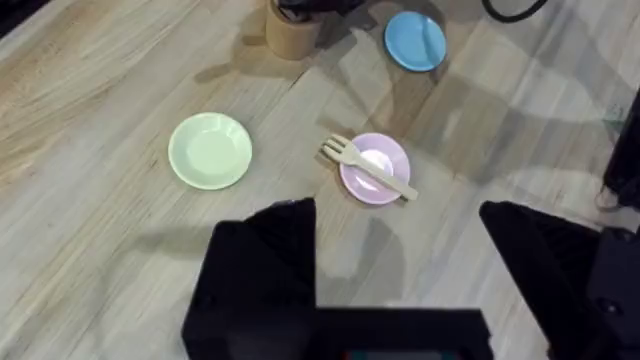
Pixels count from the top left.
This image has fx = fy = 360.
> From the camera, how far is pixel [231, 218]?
Maybe 35.8 cm.
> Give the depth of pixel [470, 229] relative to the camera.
That's 41.0 cm.
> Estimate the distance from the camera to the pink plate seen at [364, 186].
I'd estimate 38.8 cm.
